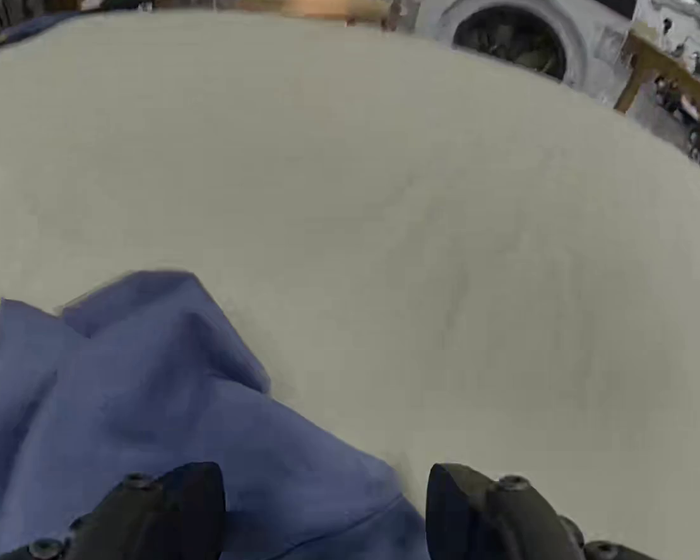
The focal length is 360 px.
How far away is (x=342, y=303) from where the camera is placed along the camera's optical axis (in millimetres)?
171

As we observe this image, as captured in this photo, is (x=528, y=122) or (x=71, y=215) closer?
(x=71, y=215)

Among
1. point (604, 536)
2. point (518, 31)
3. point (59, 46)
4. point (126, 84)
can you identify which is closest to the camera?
point (604, 536)

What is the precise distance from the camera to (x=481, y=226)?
21.9cm

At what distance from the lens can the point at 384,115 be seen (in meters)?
0.29

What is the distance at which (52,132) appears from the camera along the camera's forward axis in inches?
9.39

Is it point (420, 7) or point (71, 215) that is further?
point (420, 7)

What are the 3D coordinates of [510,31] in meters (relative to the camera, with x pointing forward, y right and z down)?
(0.831, 0.477, -0.732)

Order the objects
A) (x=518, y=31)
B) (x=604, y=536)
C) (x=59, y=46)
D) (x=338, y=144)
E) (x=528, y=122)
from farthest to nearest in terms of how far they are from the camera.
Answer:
1. (x=518, y=31)
2. (x=59, y=46)
3. (x=528, y=122)
4. (x=338, y=144)
5. (x=604, y=536)

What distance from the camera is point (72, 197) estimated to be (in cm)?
19.0

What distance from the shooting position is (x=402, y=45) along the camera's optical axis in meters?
0.47

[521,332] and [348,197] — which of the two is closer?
[521,332]

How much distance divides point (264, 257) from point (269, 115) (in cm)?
15.4

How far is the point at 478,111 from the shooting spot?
0.34 meters

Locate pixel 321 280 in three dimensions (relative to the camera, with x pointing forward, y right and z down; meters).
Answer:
(0.177, -0.014, 0.000)

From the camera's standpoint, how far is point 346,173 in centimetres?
23.2

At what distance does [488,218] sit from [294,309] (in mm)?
144

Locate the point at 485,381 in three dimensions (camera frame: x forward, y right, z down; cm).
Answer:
(15.7, 6.4, 4.7)

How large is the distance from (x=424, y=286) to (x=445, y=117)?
209 mm

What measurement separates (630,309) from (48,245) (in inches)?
14.93

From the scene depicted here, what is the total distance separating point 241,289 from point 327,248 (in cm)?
5.1

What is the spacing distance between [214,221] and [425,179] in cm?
14.2

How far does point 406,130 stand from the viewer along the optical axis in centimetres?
28.1
